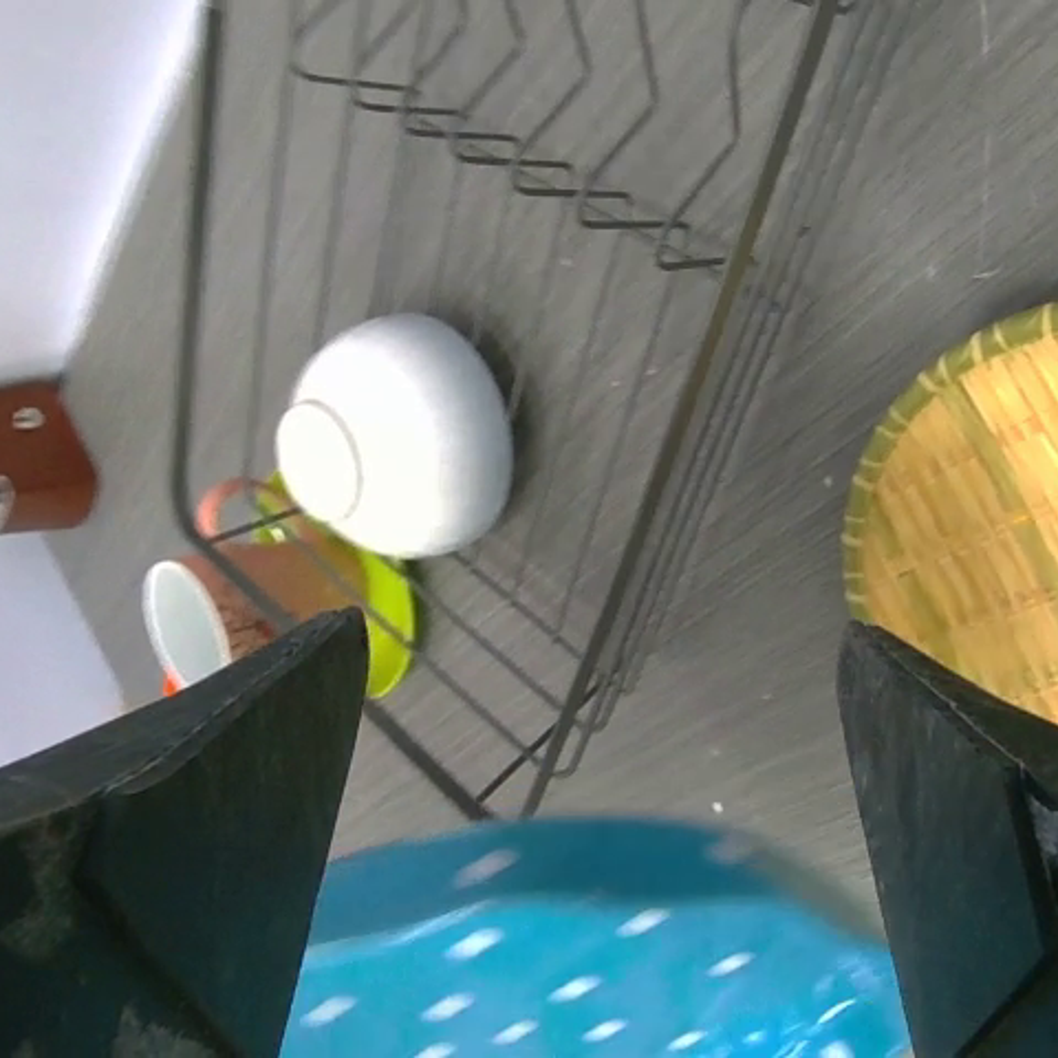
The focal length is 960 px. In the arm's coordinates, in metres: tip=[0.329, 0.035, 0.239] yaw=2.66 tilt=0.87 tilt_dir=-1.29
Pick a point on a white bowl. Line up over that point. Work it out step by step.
White bowl: at (391, 428)
Going straight down, the gripper lands at: (1022, 437)
Gap right in the image ≈ -0.237 m
Gap up in the image ≈ -0.017 m
Image right, in the arm's axes = (cos(yaw), sin(yaw)) = (cos(2.66), sin(2.66)) = (-0.886, 0.463)
Image up, in the arm's axes = (-sin(yaw), cos(yaw)) = (-0.463, -0.886)
Move = gap right * image right + gap up * image up = -0.237 * (-0.886, 0.463) + (-0.017) * (-0.463, -0.886) = (0.218, -0.095) m
Goal = tip + move = (0.329, 0.035) + (0.218, -0.095) = (0.547, -0.060) m
Length of the move = sqrt(0.218^2 + (-0.095)^2) = 0.238 m
Lined up before moving (within 0.02 m)? 0.238 >= 0.02, so no
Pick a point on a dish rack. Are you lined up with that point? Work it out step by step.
Dish rack: at (558, 164)
Going straight down, the gripper lands at: (1022, 437)
Gap right in the image ≈ -0.206 m
Gap up in the image ≈ 0.092 m
Image right, in the arm's axes = (cos(yaw), sin(yaw)) = (cos(2.66), sin(2.66)) = (-0.886, 0.463)
Image up, in the arm's axes = (-sin(yaw), cos(yaw)) = (-0.463, -0.886)
Move = gap right * image right + gap up * image up = -0.206 * (-0.886, 0.463) + 0.092 * (-0.463, -0.886) = (0.140, -0.177) m
Goal = tip + move = (0.329, 0.035) + (0.140, -0.177) = (0.469, -0.142) m
Length of the move = sqrt(0.140^2 + (-0.177)^2) = 0.226 m
Lined up (within 0.02 m)? 0.226 >= 0.02, so no
